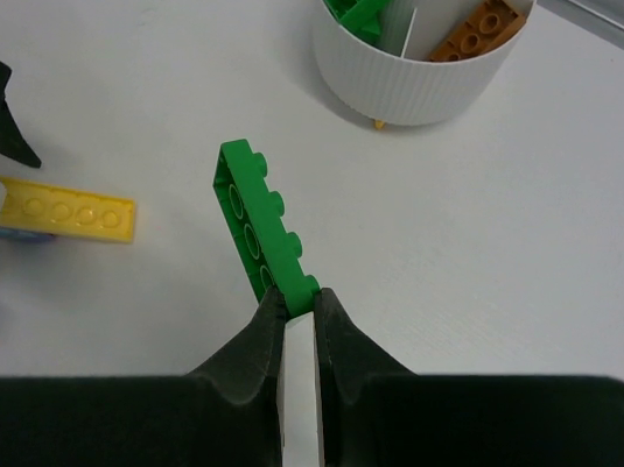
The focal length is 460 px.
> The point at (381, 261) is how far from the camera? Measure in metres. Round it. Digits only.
0.33
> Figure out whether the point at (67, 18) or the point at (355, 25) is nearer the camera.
point at (355, 25)
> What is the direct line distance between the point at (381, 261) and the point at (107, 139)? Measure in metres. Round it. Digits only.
0.23
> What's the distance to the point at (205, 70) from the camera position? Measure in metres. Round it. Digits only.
0.38
